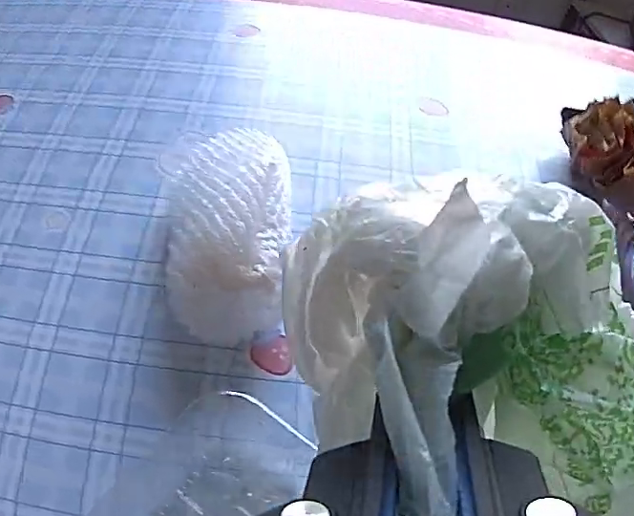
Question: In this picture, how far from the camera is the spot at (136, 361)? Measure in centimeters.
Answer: Approximately 30.8 centimeters.

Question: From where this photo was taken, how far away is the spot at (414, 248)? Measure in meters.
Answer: Approximately 0.121 meters.

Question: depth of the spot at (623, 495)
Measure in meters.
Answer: Approximately 0.128 meters.

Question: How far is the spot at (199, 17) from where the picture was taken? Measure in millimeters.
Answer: Approximately 520 millimeters.

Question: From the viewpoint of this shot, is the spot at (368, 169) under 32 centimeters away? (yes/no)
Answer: No.

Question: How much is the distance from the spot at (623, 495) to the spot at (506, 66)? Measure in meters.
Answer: Approximately 0.481 meters.

